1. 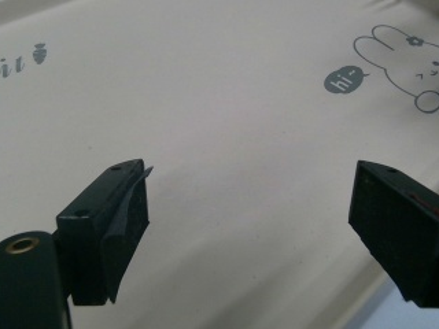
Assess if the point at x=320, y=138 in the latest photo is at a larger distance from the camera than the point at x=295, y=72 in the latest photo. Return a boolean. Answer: false
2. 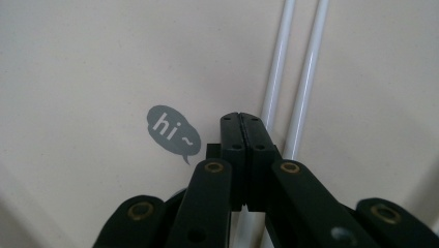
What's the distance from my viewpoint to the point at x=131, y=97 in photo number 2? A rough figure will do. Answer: Along the camera's viewing axis, the point at x=131, y=97 in photo number 2 is 12 cm out.
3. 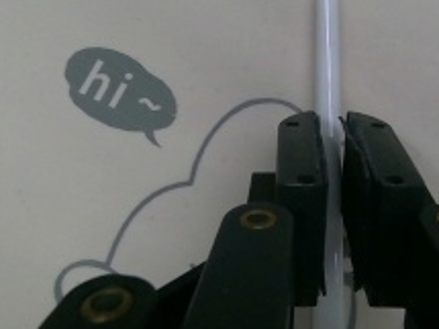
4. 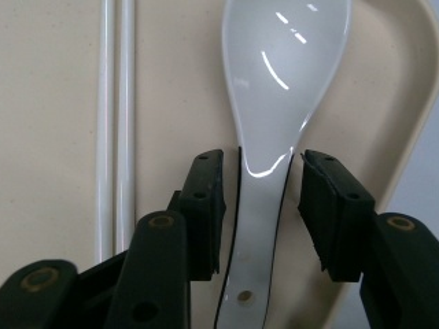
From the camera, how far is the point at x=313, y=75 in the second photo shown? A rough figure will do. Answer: The point at x=313, y=75 in the second photo shown is at a depth of 12 cm.
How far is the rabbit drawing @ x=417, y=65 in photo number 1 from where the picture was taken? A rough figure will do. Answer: The picture puts the rabbit drawing @ x=417, y=65 in photo number 1 at a depth of 19 cm.
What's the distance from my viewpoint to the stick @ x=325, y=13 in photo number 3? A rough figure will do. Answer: The stick @ x=325, y=13 in photo number 3 lies at roughly 12 cm from the camera.
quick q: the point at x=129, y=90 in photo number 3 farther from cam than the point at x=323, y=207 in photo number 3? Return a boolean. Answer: true
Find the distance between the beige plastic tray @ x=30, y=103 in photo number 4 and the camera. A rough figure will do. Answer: Looking through the camera, the beige plastic tray @ x=30, y=103 in photo number 4 is about 11 cm away.
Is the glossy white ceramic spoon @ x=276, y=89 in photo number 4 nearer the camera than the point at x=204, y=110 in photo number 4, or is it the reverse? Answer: Of the two, the glossy white ceramic spoon @ x=276, y=89 in photo number 4 and the point at x=204, y=110 in photo number 4, the one nearest the camera is the glossy white ceramic spoon @ x=276, y=89 in photo number 4.
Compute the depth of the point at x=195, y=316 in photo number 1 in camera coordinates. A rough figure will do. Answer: Seen from the camera, the point at x=195, y=316 in photo number 1 lies at a depth of 12 cm.
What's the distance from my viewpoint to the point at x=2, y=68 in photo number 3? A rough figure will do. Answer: The point at x=2, y=68 in photo number 3 has a depth from the camera of 13 cm.
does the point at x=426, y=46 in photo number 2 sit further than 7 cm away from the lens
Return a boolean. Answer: true
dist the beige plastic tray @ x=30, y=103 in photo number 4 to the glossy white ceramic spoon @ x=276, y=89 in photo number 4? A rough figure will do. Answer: A straight line from the beige plastic tray @ x=30, y=103 in photo number 4 to the glossy white ceramic spoon @ x=276, y=89 in photo number 4 would be 9 cm long.
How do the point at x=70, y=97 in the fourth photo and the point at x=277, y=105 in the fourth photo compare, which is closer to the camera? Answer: Between the point at x=70, y=97 in the fourth photo and the point at x=277, y=105 in the fourth photo, the one closer to the camera is the point at x=277, y=105 in the fourth photo.
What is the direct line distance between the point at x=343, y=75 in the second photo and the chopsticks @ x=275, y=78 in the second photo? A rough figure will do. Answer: The point at x=343, y=75 in the second photo and the chopsticks @ x=275, y=78 in the second photo are 4 cm apart.
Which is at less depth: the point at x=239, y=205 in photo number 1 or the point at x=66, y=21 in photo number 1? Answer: When the point at x=239, y=205 in photo number 1 and the point at x=66, y=21 in photo number 1 are compared by distance to the camera, the closer is the point at x=239, y=205 in photo number 1.
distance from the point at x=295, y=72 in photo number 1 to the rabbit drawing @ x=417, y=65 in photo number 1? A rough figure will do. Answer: distance from the point at x=295, y=72 in photo number 1 to the rabbit drawing @ x=417, y=65 in photo number 1 is roughly 8 cm
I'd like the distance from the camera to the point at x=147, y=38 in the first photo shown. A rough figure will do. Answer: The depth of the point at x=147, y=38 in the first photo shown is 20 cm.
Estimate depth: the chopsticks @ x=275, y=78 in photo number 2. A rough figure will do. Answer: The camera is separated from the chopsticks @ x=275, y=78 in photo number 2 by 12 cm.
